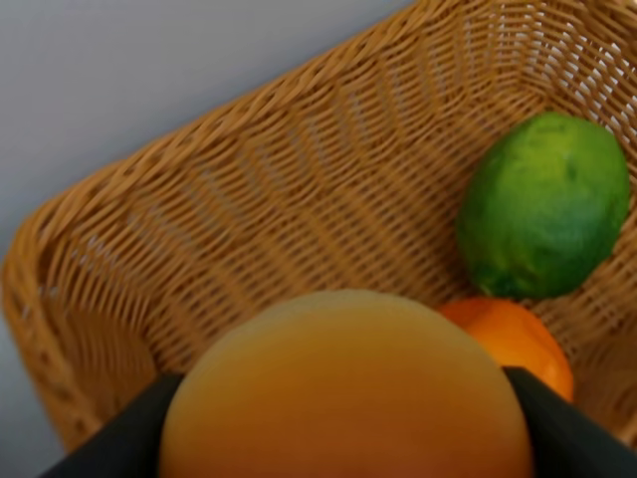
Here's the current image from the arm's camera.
How far is the point at column 399, row 35 from me, looking through this camera? approximately 29.6 centimetres
Compute the depth of the point at column 344, row 243 in camera coordinates. approximately 31.3 centimetres
Please determine whether the point at column 286, row 176 is closer to the camera than the point at column 142, row 160. (Y/N) N
How far away from the viewer does the point at column 236, row 316 sit? approximately 29.8 centimetres
Estimate how far from the lens the point at column 522, row 26 is. approximately 33.4 centimetres
What's the depth to the point at column 514, row 111? approximately 34.3 centimetres
What's the length of the vector from the point at column 142, row 160 to the point at column 522, row 26? approximately 21.7 centimetres
